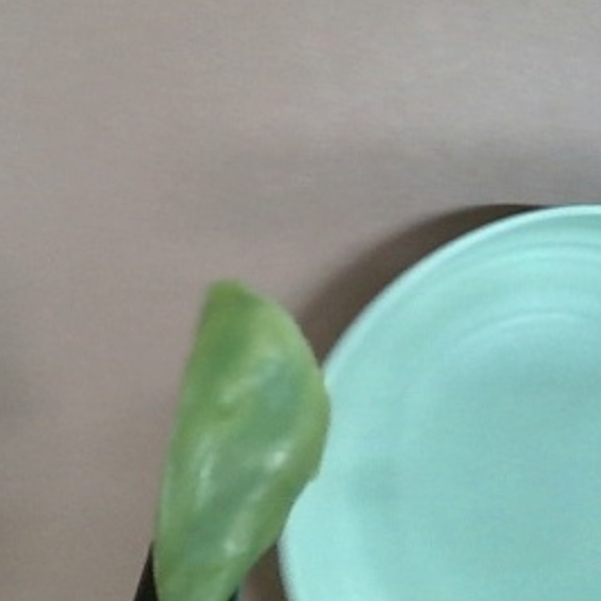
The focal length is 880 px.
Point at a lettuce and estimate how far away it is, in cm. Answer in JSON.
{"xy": [235, 494], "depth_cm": 13.2}
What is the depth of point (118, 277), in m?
0.276
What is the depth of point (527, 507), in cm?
29.9
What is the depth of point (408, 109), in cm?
28.1
